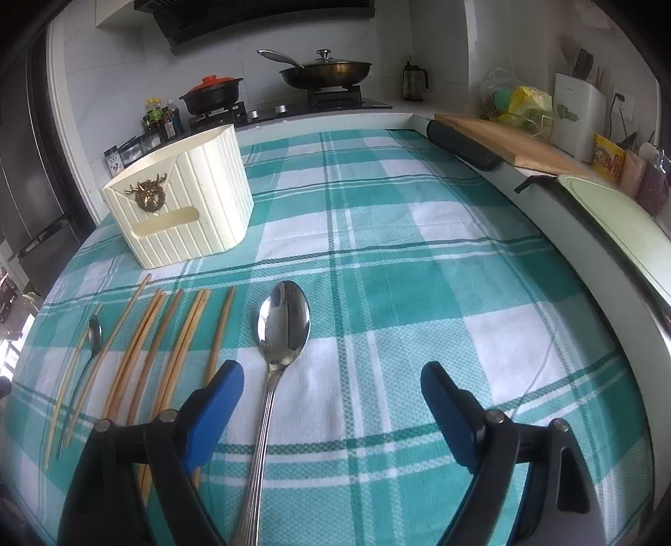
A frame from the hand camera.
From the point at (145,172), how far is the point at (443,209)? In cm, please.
34.6
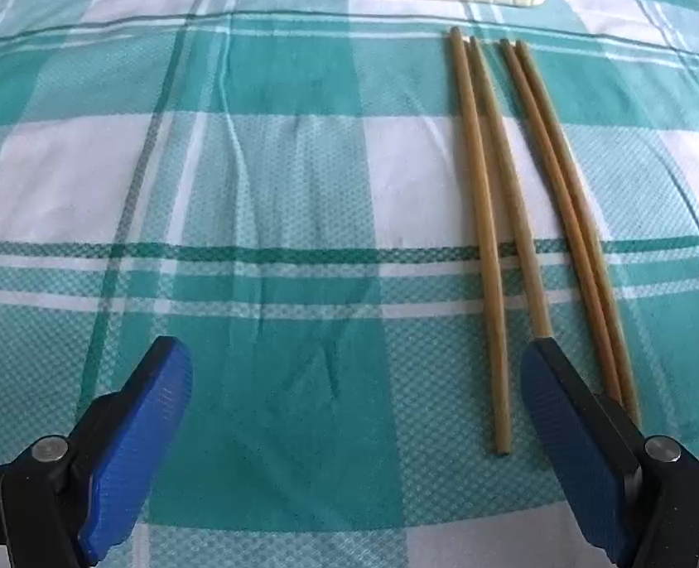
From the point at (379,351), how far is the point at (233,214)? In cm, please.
7.8
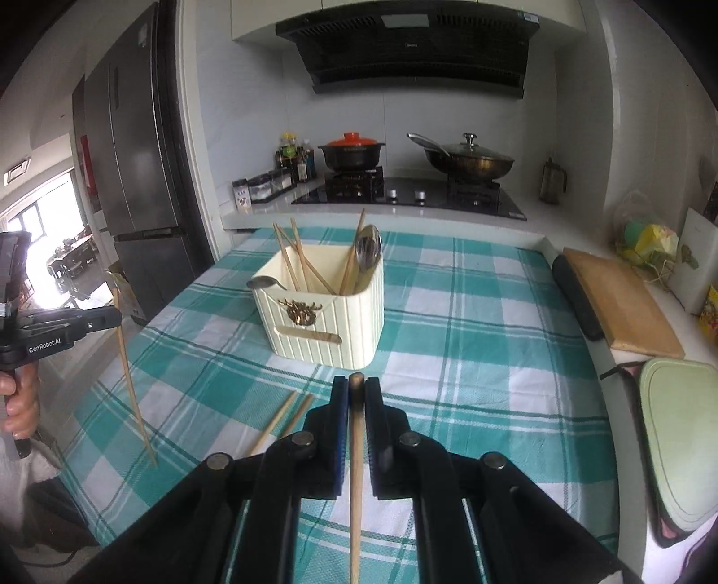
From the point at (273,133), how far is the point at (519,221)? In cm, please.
108.0
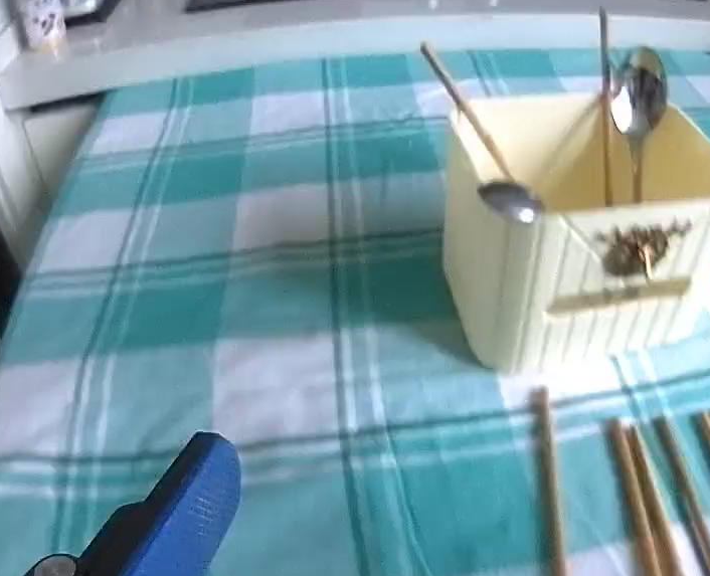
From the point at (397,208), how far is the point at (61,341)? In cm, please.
28.7
